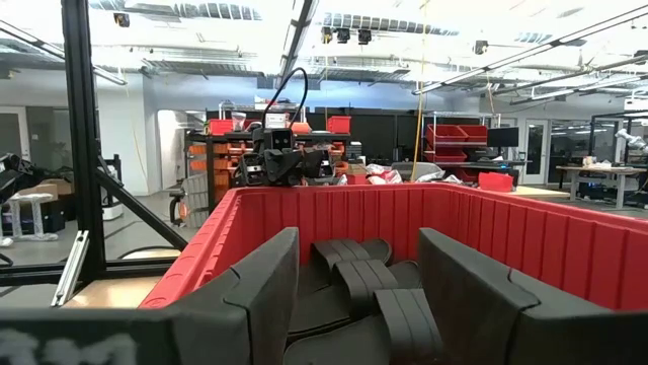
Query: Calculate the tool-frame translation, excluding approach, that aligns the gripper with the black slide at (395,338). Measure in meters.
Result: right by 0.061, down by 0.212
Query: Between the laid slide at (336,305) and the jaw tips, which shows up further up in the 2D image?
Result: the jaw tips
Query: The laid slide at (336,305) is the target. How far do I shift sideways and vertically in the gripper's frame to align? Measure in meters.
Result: right by 0.004, down by 0.259
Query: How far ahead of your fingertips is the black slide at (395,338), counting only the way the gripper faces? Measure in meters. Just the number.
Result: 0.164
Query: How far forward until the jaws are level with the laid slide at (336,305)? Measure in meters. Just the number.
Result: 0.268
